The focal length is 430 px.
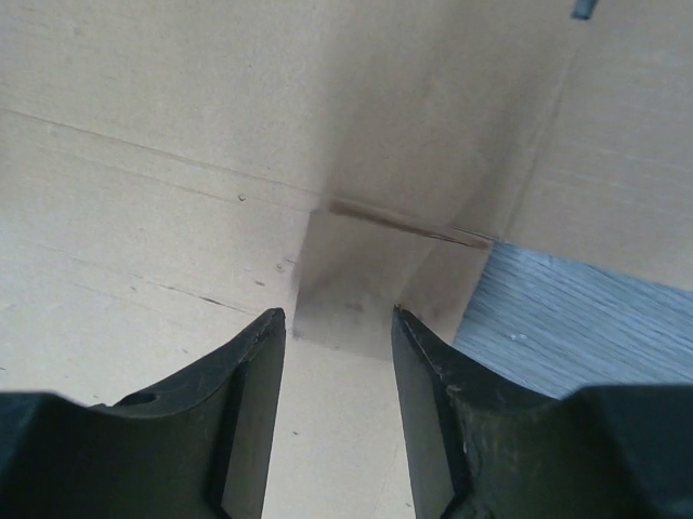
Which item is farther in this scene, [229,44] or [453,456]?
[229,44]

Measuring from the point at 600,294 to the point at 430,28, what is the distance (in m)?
0.092

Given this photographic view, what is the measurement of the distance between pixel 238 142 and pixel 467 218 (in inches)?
3.02

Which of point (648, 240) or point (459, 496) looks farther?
point (648, 240)

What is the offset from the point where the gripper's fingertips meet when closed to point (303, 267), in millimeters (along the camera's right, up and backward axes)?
(-11, 17, -7)

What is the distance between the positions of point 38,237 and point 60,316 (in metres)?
0.047

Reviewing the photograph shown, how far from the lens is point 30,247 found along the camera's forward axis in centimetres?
19.5

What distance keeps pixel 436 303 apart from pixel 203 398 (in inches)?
3.71

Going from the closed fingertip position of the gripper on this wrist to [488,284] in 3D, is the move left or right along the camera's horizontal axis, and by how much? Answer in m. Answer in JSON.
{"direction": "right", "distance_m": 0.051}

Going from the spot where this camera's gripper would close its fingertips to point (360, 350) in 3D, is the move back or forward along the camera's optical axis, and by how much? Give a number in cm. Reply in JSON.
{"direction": "forward", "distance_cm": 1.9}

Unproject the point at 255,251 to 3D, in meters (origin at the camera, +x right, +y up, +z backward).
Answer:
(-0.032, 0.005, -0.158)

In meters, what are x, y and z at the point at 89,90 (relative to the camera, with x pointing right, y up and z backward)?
(-0.086, 0.060, -0.145)

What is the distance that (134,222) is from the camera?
16.9 cm

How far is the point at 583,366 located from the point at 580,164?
0.071m

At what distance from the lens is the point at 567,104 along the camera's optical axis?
107mm

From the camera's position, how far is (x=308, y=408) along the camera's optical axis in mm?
195

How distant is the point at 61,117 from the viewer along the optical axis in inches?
6.04

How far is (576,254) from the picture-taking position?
126 millimetres

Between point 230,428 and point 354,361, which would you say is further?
point 354,361

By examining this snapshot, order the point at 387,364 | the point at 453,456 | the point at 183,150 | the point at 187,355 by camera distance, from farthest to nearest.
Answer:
the point at 187,355 > the point at 387,364 > the point at 183,150 > the point at 453,456

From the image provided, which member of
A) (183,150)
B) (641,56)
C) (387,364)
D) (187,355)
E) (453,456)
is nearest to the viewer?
(453,456)

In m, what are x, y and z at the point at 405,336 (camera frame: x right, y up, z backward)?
(0.018, -0.020, -0.117)

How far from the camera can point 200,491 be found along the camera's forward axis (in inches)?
2.64

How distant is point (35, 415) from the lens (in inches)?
1.37

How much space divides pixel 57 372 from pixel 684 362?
0.974 feet

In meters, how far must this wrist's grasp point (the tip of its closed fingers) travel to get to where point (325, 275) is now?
0.015

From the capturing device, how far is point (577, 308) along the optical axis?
0.440 feet
